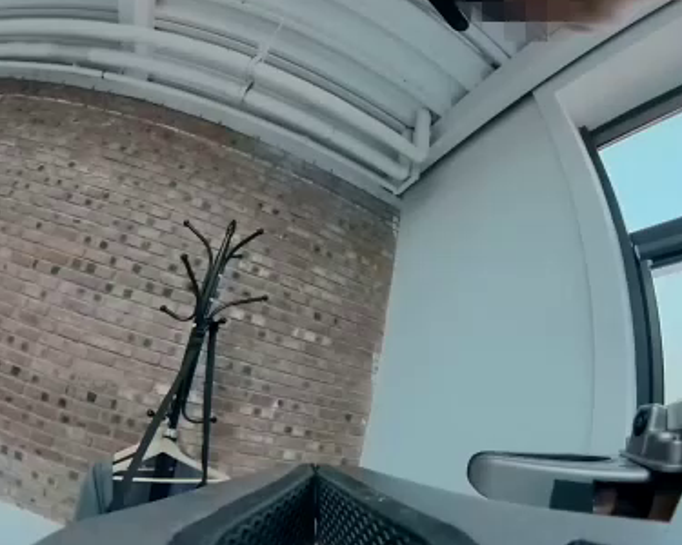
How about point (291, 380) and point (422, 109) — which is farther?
point (422, 109)

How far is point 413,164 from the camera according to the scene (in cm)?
164.6

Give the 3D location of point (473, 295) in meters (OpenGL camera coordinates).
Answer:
(0.585, -0.084, -1.168)

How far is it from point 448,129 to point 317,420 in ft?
5.795

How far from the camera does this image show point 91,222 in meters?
0.978

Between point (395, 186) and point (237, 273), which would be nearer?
point (237, 273)

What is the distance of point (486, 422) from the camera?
0.845 metres

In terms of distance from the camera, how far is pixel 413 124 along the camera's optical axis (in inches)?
68.69

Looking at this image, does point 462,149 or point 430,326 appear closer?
point 430,326

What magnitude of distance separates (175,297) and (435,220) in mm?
1420

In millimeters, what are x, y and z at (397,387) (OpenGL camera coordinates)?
(293, -568, -1284)

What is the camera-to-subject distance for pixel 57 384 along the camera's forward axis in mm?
701

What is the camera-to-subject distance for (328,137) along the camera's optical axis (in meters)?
1.458

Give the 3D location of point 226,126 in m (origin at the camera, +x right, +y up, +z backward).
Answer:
(-0.641, 0.885, -1.497)

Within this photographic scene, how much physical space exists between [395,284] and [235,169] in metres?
1.117

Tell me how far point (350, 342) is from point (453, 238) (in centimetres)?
76.8

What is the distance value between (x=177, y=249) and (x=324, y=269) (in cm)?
74.6

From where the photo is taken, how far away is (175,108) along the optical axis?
1.375 meters

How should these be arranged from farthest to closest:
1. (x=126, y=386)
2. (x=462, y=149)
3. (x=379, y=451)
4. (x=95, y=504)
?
1. (x=462, y=149)
2. (x=379, y=451)
3. (x=126, y=386)
4. (x=95, y=504)

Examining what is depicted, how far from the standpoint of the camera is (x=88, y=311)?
33.97 inches

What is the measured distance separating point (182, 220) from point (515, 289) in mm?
1469

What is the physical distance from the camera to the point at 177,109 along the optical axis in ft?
4.522

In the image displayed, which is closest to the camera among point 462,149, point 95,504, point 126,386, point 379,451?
point 95,504
